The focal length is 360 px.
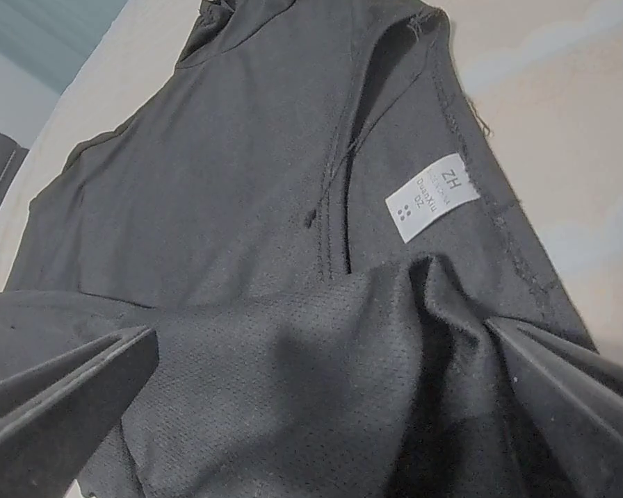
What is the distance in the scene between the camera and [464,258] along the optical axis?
10.4 centimetres

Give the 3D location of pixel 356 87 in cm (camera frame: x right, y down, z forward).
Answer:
(2.0, -7.0, 14.6)

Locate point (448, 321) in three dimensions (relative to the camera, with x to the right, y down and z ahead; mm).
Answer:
(37, 21, 96)

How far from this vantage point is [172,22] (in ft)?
1.381

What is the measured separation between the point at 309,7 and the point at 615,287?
0.231m

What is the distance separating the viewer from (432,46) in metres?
0.134

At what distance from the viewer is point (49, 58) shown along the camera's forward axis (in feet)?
5.764

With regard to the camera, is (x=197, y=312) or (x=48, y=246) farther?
(x=48, y=246)

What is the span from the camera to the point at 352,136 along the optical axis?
0.148 m

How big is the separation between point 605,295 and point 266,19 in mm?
266

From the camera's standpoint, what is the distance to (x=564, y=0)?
104 mm

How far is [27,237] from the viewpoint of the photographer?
429mm

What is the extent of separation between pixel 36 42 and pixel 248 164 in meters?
2.485

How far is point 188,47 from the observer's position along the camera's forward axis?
29.1 centimetres

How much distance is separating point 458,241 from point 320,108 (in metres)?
0.097

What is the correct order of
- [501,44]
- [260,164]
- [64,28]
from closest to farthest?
[501,44], [260,164], [64,28]

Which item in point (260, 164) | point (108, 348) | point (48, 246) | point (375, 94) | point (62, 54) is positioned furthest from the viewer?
point (62, 54)

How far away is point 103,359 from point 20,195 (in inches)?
31.38

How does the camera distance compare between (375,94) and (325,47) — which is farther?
(325,47)

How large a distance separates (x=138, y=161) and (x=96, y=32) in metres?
2.031

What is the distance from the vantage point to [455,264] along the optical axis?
10.5 centimetres

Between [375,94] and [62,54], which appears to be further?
[62,54]

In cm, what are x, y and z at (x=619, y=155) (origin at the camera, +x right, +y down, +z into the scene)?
(9.2, -2.2, 8.5)
